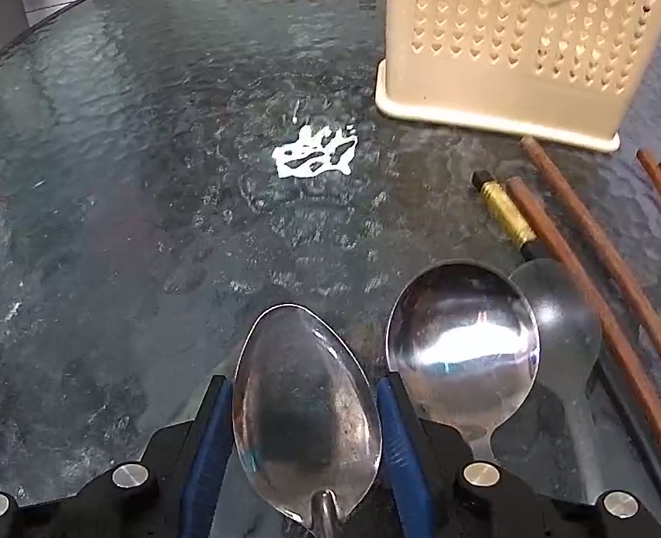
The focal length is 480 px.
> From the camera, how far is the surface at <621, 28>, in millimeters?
164 mm.
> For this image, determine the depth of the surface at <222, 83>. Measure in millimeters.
245 mm.
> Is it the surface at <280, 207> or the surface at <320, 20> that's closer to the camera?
The surface at <280, 207>.
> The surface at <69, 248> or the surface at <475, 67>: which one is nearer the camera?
The surface at <69, 248>.
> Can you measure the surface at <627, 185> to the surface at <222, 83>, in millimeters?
220 mm.
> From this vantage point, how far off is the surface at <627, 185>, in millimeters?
200 mm.
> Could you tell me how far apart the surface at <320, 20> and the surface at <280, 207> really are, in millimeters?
198 mm.
